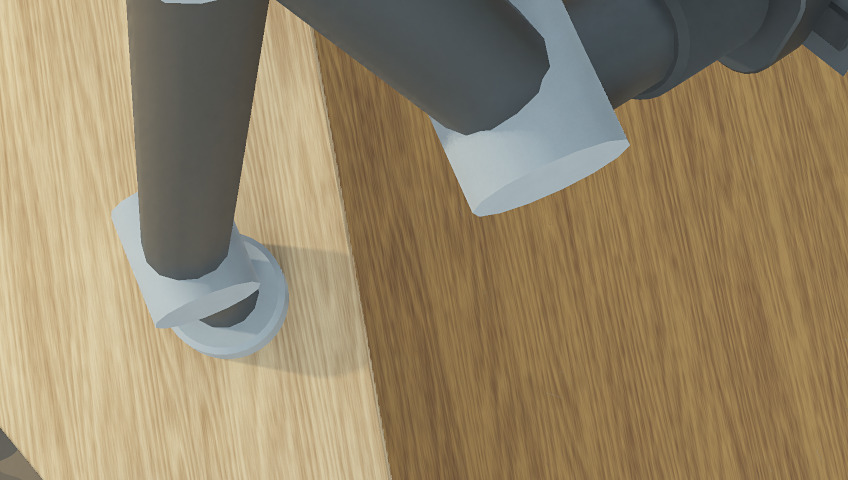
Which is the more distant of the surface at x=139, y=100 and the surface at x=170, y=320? the surface at x=170, y=320
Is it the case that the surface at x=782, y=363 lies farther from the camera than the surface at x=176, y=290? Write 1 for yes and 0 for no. 1
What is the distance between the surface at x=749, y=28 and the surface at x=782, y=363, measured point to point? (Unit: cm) about 113.6 cm
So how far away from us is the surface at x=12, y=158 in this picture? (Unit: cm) about 103.0 cm
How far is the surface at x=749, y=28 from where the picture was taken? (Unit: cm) about 61.2 cm
